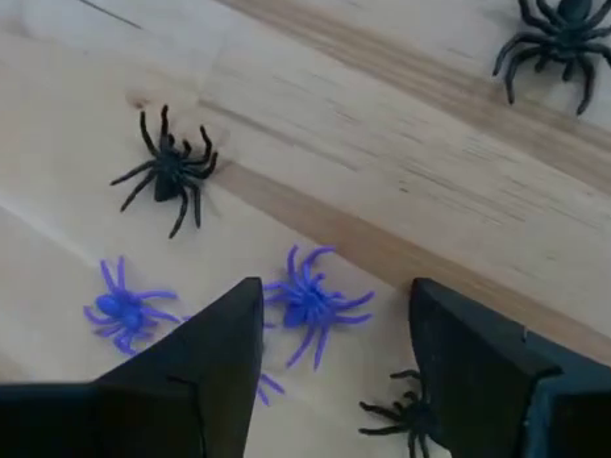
When the wrist drifts right in the image from above the purple spider near (131, 315), is it going toward or away from the black spider near (564, 45)?
[A] toward
[B] away from
Answer: [A]
Pushing the black spider near (564, 45) rightward: does that bring it nearer the image centre?
[A] yes
[B] no
Answer: [B]
